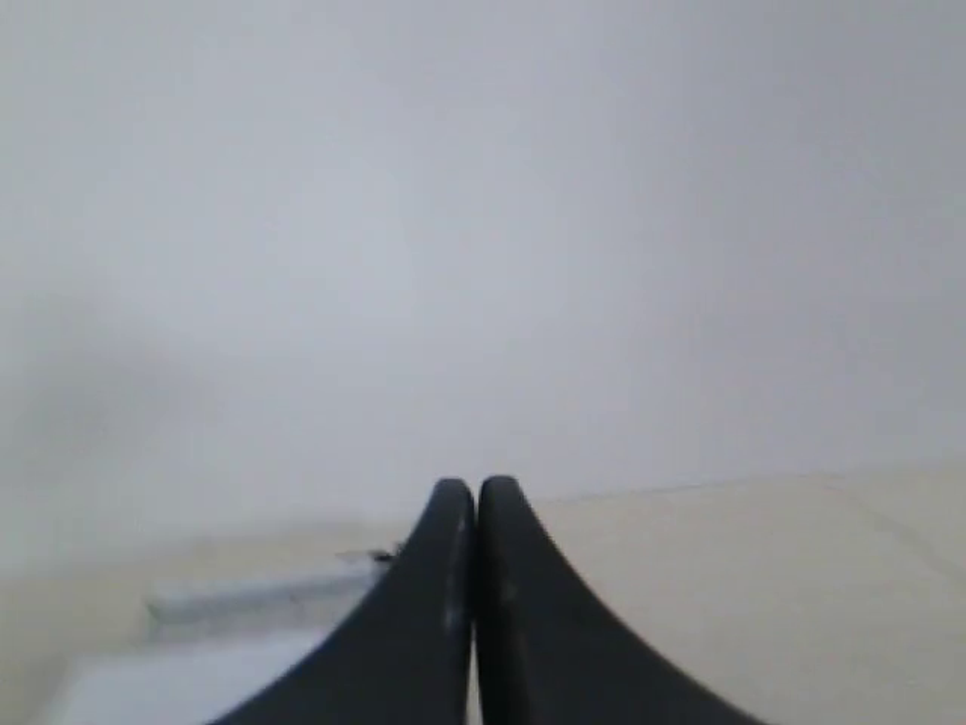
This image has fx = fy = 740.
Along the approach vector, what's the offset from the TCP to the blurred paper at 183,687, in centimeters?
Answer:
26 cm.
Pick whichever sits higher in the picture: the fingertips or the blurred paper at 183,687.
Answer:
The fingertips.
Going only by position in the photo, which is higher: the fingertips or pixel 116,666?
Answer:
The fingertips.
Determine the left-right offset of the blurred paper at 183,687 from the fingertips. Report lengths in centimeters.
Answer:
18 cm to the left.
